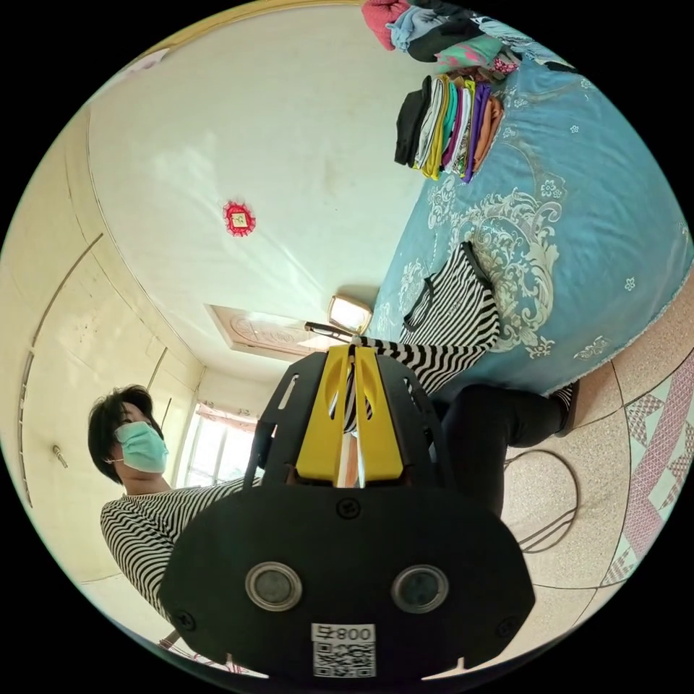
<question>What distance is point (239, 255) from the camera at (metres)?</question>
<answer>It's roughly 1.218m from the lens.</answer>
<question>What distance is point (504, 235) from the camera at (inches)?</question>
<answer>Maybe 10.7in.</answer>
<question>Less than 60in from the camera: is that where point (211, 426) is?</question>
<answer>No</answer>
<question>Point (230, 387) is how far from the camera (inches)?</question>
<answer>I'd say 129.6in.</answer>
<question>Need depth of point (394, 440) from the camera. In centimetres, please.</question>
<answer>Roughly 6.9cm.</answer>
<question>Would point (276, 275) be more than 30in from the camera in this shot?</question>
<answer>Yes</answer>
